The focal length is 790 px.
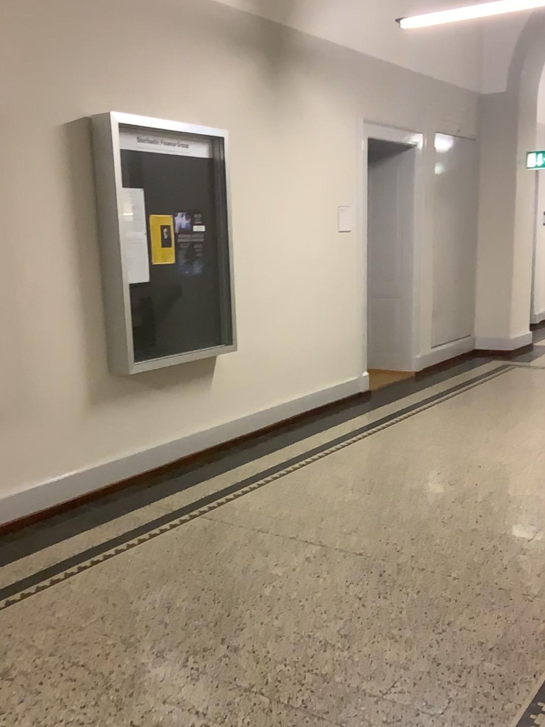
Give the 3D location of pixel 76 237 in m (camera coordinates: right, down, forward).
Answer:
(-1.11, -0.71, 4.48)

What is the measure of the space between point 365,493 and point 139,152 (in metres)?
2.50

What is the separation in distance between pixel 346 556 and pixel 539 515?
117 cm

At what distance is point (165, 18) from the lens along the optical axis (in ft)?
16.3

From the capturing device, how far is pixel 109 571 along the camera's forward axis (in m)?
3.60

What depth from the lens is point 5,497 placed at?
4.10 meters

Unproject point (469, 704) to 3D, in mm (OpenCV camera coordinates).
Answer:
(629, 1092, 2503)

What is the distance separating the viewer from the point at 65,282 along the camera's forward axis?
446cm

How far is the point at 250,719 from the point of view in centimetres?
246

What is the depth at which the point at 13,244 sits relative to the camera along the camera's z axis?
413 cm

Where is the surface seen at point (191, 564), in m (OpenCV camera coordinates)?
(-0.38, 0.94, 3.67)

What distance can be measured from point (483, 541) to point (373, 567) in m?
0.64

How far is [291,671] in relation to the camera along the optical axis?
2.74 metres

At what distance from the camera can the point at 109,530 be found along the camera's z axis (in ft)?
13.5

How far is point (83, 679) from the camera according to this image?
2706 millimetres
